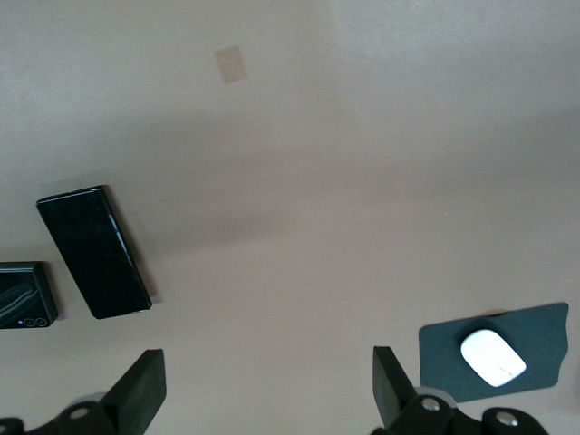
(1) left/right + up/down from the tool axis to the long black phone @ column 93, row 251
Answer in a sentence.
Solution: Translate 8.4 in left and 0.3 in up.
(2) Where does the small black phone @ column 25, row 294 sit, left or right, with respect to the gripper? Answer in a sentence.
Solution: The answer is left.
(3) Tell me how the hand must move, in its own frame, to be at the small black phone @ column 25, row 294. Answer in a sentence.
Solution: It's 11.9 in left, 1.7 in down and 9.3 in forward in the gripper's frame.
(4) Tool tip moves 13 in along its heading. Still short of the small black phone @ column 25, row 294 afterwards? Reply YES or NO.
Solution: NO
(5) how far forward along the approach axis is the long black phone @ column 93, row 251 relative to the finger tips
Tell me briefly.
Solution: Looks like 9.0 in.
